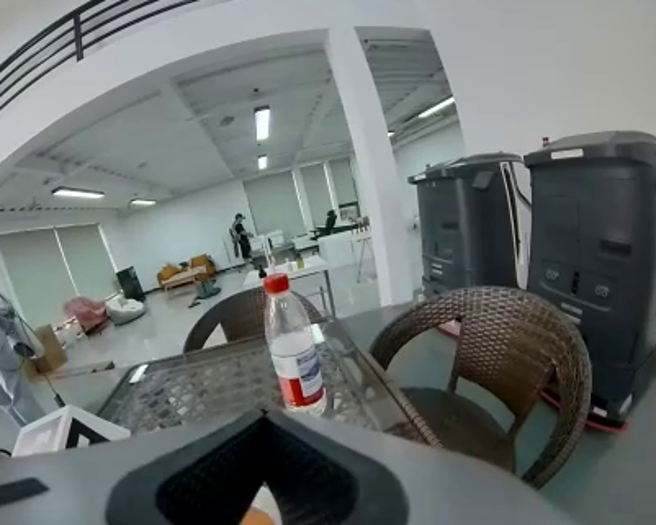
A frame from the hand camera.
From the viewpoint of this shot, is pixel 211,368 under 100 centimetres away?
Yes
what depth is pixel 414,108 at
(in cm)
Maybe 480 centimetres.
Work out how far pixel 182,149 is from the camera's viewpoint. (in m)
3.54 metres.
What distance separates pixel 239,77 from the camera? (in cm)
Its depth is about 235 centimetres.
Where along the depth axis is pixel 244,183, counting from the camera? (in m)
5.69 metres from the camera.
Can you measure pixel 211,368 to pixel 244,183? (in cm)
Roughly 589 centimetres.
